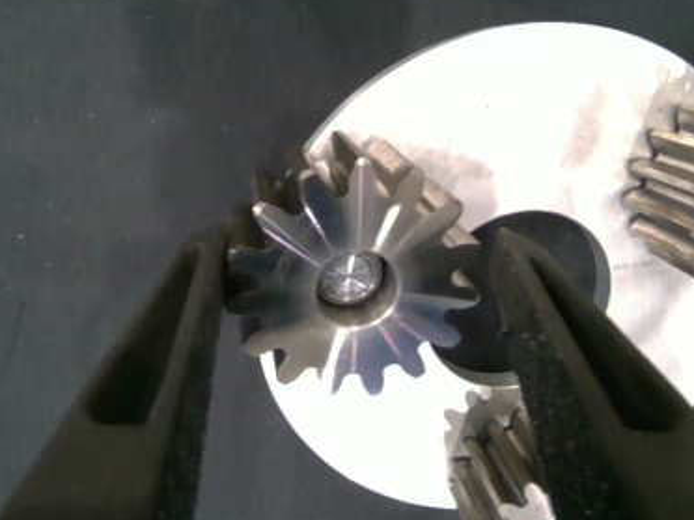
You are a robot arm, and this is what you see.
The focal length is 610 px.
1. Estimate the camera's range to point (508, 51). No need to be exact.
14 centimeters
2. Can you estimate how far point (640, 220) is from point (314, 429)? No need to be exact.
10 centimeters
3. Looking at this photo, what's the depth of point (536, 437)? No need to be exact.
10 centimeters
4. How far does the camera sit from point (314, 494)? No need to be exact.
19 centimeters
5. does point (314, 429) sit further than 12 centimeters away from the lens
yep
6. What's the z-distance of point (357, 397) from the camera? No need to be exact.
17 centimeters
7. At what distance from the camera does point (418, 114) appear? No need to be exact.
14 centimeters
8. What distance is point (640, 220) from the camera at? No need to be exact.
15 centimeters
